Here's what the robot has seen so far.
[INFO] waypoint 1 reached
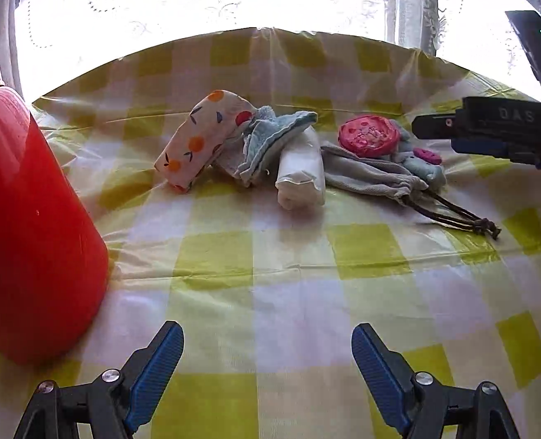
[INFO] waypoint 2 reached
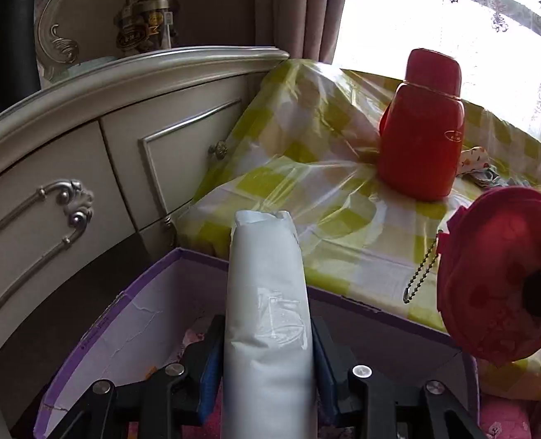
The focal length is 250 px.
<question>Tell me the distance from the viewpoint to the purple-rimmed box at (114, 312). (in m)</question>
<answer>I'd estimate 0.188 meters.</answer>
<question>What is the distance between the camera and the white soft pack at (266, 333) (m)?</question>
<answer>I'd estimate 0.089 meters.</answer>
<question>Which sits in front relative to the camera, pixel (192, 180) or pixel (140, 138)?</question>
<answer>Closer: pixel (140, 138)</answer>
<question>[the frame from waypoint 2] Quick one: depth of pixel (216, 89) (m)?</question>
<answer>Its depth is about 0.322 meters.</answer>
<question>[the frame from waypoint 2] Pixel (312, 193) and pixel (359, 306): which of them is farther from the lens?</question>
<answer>Probably pixel (312, 193).</answer>
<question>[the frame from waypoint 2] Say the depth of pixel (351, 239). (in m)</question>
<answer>Somewhere near 0.262 meters.</answer>
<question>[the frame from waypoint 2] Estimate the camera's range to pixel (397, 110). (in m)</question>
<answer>Depth: 0.315 meters.</answer>
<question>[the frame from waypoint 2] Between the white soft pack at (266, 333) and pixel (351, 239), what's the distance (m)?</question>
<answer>0.196 meters or so.</answer>
